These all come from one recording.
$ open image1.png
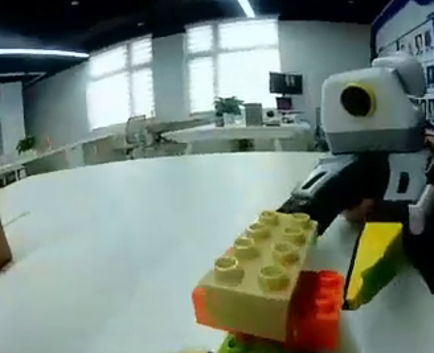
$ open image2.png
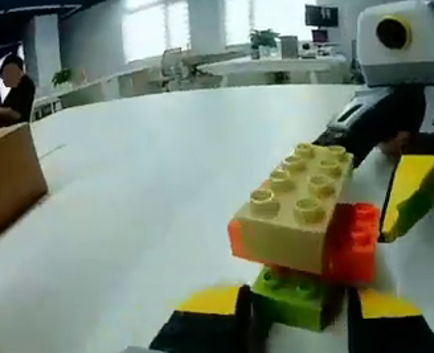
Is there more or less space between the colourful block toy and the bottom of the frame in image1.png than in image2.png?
Less.
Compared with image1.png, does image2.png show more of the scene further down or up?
Down.
